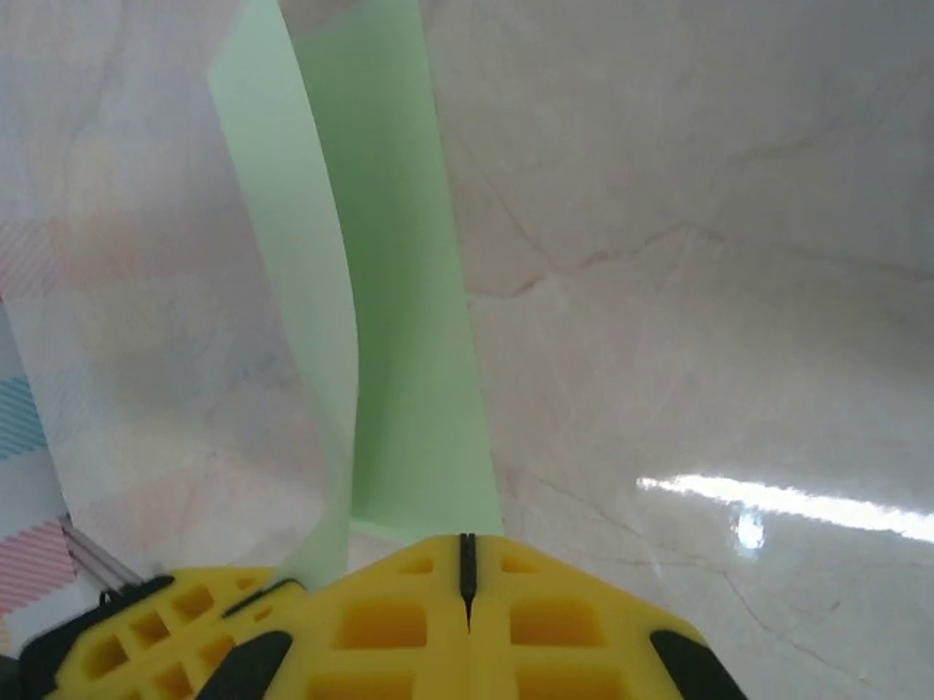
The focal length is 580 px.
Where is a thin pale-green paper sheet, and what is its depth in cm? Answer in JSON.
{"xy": [423, 467], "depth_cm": 21.0}
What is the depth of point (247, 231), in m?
0.25
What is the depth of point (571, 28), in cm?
13.3
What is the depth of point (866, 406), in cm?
11.4
